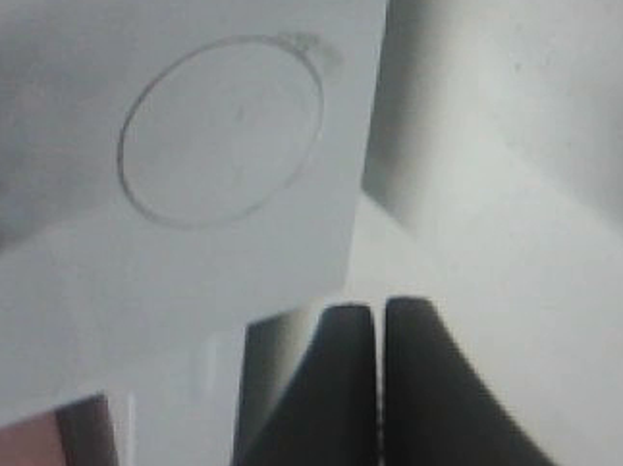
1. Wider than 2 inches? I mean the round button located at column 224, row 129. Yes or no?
No
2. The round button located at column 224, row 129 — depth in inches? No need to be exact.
About 6 inches
